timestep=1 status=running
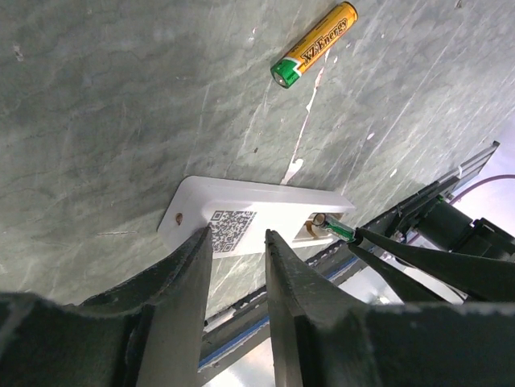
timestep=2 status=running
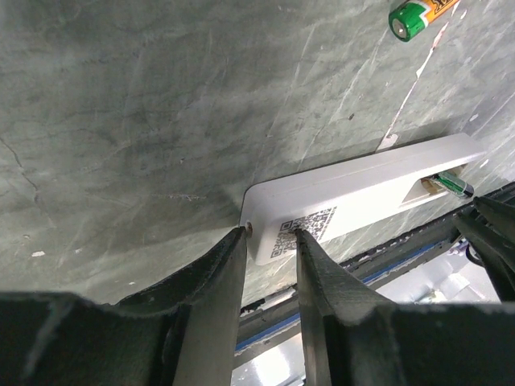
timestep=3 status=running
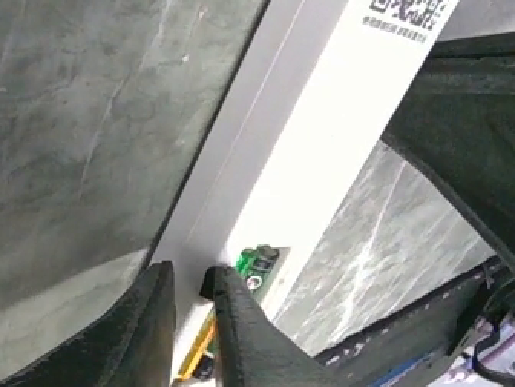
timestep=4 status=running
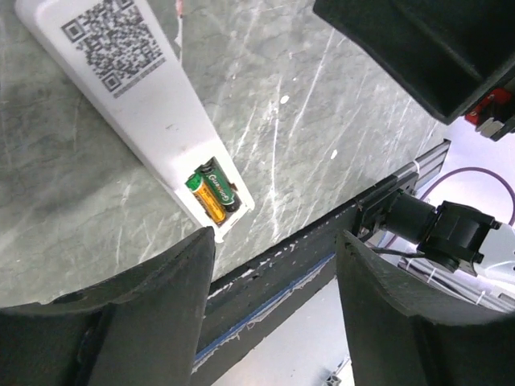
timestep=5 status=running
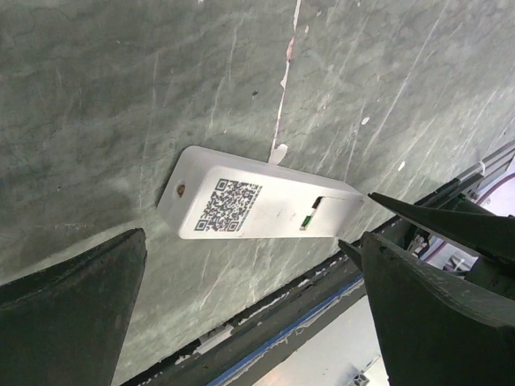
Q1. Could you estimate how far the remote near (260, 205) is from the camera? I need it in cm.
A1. 18.1 cm

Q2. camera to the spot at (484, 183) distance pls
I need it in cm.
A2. 62.1 cm

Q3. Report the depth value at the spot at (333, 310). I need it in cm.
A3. 41.1 cm

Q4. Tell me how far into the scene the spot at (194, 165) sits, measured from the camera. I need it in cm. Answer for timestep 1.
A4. 15.0 cm

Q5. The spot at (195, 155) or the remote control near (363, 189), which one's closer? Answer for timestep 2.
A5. the spot at (195, 155)

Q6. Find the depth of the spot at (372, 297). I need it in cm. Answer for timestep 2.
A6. 7.6 cm

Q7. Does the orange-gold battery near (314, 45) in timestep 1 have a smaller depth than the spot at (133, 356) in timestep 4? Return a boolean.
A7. false

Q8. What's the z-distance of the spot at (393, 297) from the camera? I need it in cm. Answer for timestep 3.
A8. 32.0 cm

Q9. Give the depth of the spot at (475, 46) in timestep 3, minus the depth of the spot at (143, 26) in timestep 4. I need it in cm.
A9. 2.7 cm

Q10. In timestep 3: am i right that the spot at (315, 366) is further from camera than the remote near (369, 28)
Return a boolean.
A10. false

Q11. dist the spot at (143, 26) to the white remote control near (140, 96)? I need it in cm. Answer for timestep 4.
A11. 2.6 cm

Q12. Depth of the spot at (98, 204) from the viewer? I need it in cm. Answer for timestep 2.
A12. 11.0 cm

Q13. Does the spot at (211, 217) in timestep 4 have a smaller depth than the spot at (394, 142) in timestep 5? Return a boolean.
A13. true

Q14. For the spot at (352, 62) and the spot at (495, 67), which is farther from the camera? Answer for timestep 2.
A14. the spot at (495, 67)

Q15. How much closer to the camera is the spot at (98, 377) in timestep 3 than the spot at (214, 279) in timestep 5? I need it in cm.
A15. 14.7 cm

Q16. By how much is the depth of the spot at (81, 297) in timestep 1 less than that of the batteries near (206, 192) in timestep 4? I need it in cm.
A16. 3.9 cm

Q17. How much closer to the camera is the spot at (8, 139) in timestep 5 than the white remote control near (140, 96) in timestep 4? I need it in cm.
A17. 2.6 cm

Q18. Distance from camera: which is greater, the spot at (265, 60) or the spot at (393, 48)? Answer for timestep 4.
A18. the spot at (265, 60)

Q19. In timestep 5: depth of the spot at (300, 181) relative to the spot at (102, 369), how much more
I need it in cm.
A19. 8.4 cm

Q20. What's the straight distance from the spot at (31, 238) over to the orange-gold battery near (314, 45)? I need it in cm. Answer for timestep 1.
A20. 12.8 cm

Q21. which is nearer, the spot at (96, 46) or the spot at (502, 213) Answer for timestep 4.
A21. the spot at (96, 46)

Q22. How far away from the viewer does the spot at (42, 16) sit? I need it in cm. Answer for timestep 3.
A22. 10.3 cm

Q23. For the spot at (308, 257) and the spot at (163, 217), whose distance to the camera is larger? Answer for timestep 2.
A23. the spot at (163, 217)

